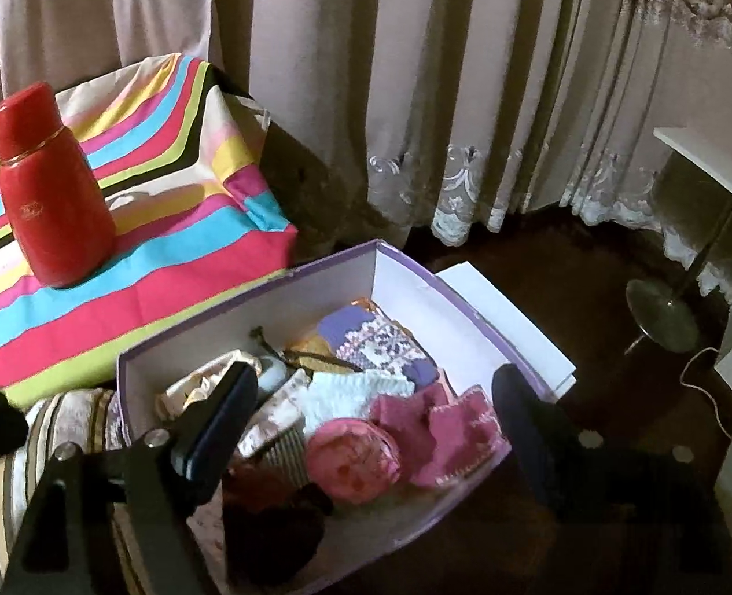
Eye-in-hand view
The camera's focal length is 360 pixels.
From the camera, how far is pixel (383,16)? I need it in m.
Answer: 0.582 meters
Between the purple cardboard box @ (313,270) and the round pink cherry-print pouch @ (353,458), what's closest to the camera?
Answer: the round pink cherry-print pouch
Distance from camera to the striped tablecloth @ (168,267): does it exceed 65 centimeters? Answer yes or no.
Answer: no
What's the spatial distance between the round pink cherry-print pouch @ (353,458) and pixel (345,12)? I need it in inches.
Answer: 29.1 inches
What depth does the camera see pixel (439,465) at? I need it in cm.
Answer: 29.0 centimeters
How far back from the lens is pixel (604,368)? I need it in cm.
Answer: 100.5 centimeters
